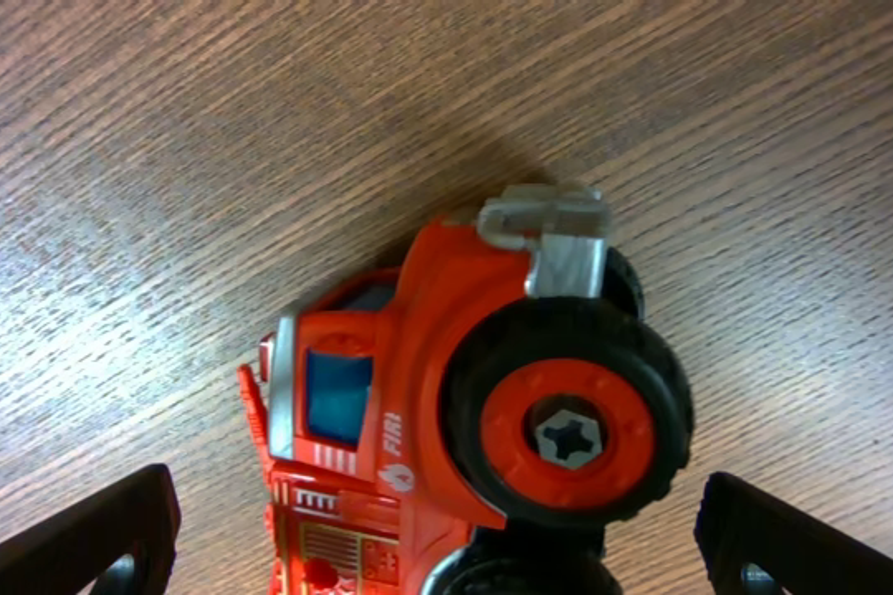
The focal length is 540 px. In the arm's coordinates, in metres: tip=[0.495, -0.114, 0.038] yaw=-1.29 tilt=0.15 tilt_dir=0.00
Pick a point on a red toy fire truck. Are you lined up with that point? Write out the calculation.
Red toy fire truck: at (453, 412)
Where the gripper would land: (445, 492)
Offset right in the picture: about 0.001 m
Offset up in the picture: about 0.023 m
Picture right, in the arm's axes = (cos(yaw), sin(yaw)) = (cos(-1.29), sin(-1.29)) = (0.277, -0.961)
Picture up, in the arm's axes = (-sin(yaw), cos(yaw)) = (0.961, 0.277)
Move = offset right * picture right + offset up * picture up = 0.001 * (0.277, -0.961) + 0.023 * (0.961, 0.277) = (0.022, 0.005) m
Goal = tip + move = (0.495, -0.114) + (0.022, 0.005) = (0.517, -0.109) m
Length of the move = sqrt(0.022^2 + 0.005^2) = 0.023 m
Lined up (within 0.02 m)? 0.023 >= 0.02, so no
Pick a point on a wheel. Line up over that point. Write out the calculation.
Wheel: at (568, 433)
Where the gripper would land: (445, 492)
Offset right in the picture: about 0.016 m
Offset up in the picture: about 0.022 m
Picture right, in the arm's axes = (cos(yaw), sin(yaw)) = (cos(-1.29), sin(-1.29)) = (0.277, -0.961)
Picture up, in the arm's axes = (-sin(yaw), cos(yaw)) = (0.961, 0.277)
Move = offset right * picture right + offset up * picture up = 0.016 * (0.277, -0.961) + 0.022 * (0.961, 0.277) = (0.026, -0.009) m
Goal = tip + move = (0.495, -0.114) + (0.026, -0.009) = (0.521, -0.123) m
Length of the move = sqrt(0.026^2 + (-0.009)^2) = 0.028 m
Already lined up (within 0.02 m)? 0.028 >= 0.02, so no
